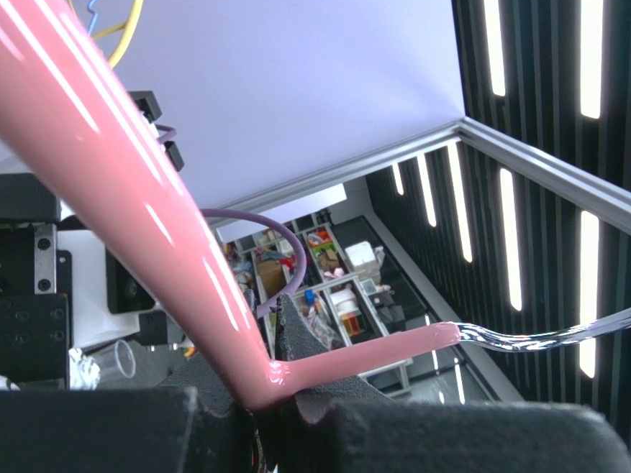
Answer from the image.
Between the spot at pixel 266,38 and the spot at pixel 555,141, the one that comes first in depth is the spot at pixel 266,38.
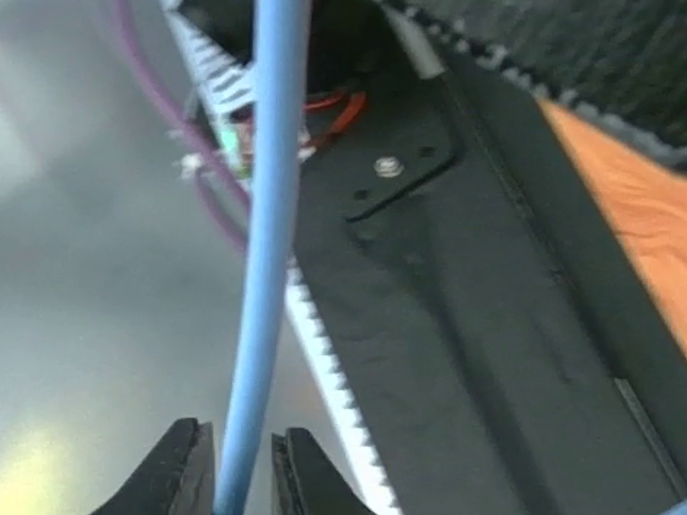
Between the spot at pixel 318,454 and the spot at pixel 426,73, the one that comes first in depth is the spot at pixel 318,454.
